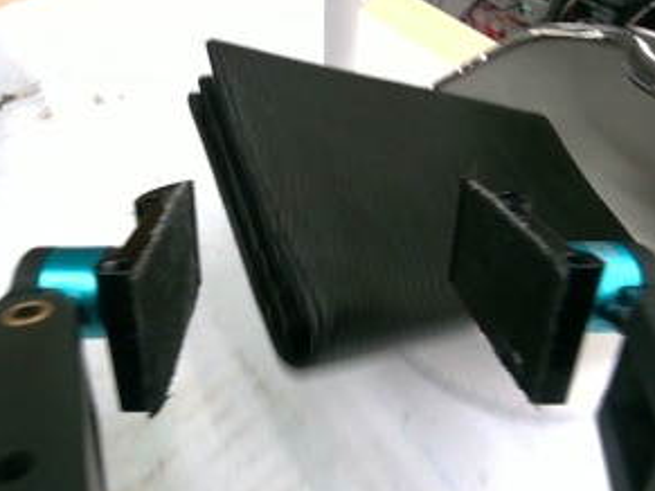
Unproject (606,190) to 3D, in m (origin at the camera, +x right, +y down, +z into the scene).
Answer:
(0.129, -0.026, 0.239)

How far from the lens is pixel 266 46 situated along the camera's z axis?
38.6 centimetres

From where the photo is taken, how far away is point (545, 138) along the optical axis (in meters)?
0.24

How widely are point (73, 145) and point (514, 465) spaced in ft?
1.04

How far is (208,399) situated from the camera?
0.731 ft

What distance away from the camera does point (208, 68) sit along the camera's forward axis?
36.9 centimetres

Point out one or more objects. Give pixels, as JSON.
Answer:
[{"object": "black folded wallet", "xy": [374, 201]}]

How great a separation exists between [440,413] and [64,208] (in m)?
0.24

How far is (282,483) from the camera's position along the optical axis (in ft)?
0.67

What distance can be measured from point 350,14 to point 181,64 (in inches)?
6.51

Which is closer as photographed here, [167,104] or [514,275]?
[514,275]

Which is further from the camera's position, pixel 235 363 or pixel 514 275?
pixel 235 363

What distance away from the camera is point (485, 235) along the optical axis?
0.321ft

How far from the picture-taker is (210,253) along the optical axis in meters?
0.27

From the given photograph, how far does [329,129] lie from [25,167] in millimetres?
247

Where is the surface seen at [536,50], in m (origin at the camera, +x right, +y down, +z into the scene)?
(0.089, -0.083, 0.215)

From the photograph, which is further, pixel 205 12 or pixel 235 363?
pixel 205 12

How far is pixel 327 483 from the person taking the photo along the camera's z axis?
0.670 ft
